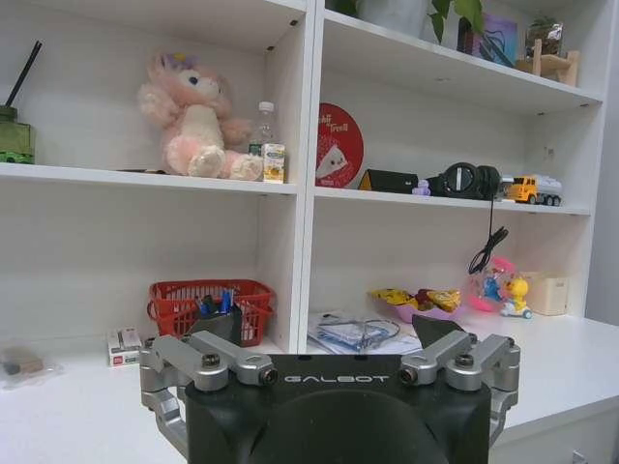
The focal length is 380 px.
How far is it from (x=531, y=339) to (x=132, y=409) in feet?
2.985

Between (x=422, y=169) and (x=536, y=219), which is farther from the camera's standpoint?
(x=536, y=219)

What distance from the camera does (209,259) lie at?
907mm

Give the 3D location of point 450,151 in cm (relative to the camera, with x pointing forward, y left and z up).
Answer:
(120.0, -46.3, 26.9)

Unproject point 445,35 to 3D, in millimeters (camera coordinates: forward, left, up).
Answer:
(1064, -399, 569)

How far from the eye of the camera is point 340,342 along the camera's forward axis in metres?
0.792

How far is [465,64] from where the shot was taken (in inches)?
35.64

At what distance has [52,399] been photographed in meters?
0.553

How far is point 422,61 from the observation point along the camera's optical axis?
89.8cm

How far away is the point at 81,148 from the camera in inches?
30.54

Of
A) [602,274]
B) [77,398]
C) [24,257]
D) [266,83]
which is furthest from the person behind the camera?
[602,274]

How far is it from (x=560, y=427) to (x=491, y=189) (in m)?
0.587

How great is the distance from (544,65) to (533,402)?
1.002 meters

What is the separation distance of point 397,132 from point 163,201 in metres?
0.678

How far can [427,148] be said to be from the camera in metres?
1.160

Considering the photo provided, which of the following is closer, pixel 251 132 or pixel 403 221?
pixel 251 132

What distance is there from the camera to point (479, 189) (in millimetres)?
962

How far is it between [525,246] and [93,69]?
1408mm

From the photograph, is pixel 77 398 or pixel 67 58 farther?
pixel 67 58

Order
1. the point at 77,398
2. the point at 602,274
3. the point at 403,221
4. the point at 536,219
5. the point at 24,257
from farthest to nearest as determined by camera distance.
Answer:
1. the point at 602,274
2. the point at 536,219
3. the point at 403,221
4. the point at 24,257
5. the point at 77,398

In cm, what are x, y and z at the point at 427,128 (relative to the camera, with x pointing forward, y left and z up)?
(115.1, -37.3, 32.9)

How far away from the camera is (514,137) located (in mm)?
1317

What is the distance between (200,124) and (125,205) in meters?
0.254
